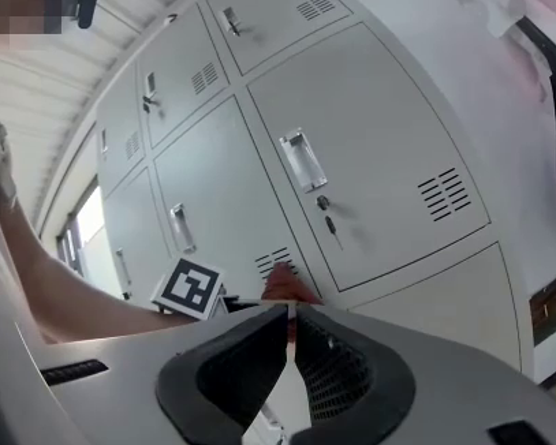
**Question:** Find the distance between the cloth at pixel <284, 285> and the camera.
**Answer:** 301mm

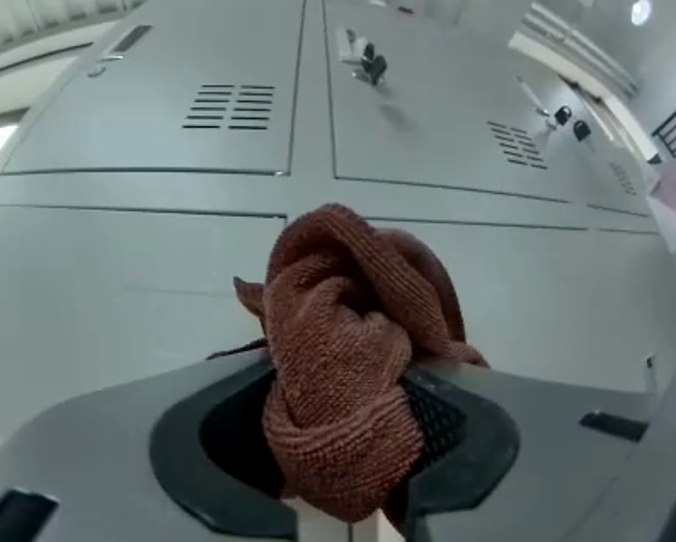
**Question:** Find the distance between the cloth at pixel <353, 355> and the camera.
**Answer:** 86mm

